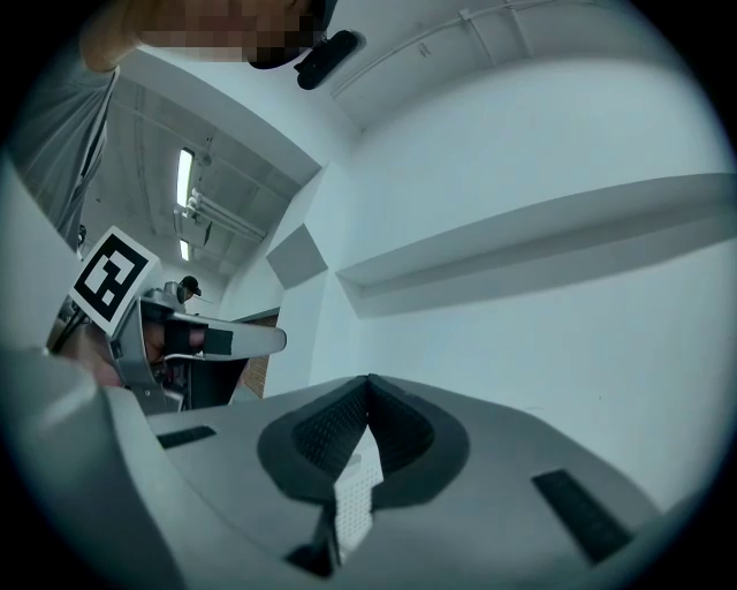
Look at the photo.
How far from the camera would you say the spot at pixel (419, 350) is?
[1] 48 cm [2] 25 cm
[1] 48 cm
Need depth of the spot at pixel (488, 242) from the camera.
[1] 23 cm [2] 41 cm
[2] 41 cm
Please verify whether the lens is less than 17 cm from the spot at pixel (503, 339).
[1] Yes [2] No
[2] No
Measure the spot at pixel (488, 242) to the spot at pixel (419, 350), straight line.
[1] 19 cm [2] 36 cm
[2] 36 cm
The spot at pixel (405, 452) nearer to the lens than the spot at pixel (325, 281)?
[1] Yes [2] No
[1] Yes
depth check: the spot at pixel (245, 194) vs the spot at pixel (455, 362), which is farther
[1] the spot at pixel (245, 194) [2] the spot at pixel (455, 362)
[1] the spot at pixel (245, 194)
